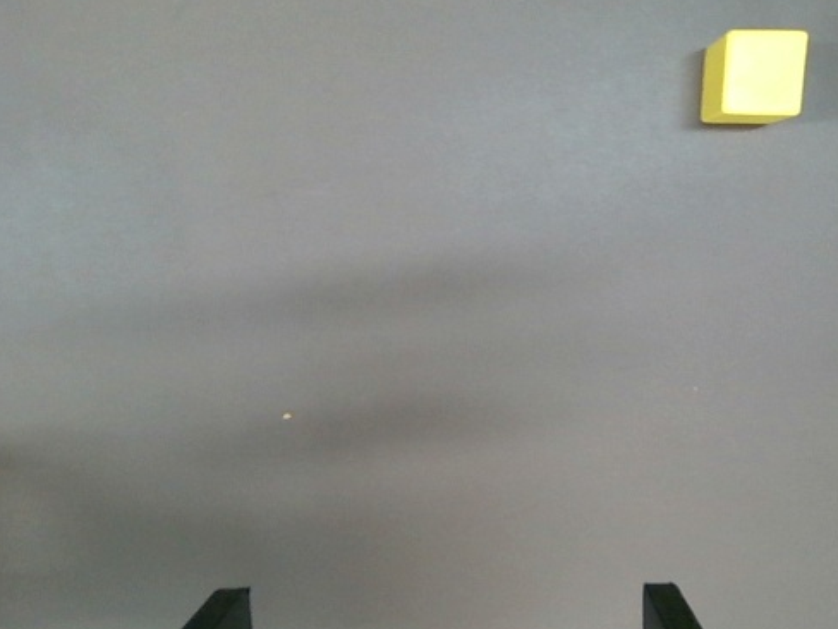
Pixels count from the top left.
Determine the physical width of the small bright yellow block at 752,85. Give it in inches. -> 2.4
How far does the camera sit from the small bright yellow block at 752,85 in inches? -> 16.2
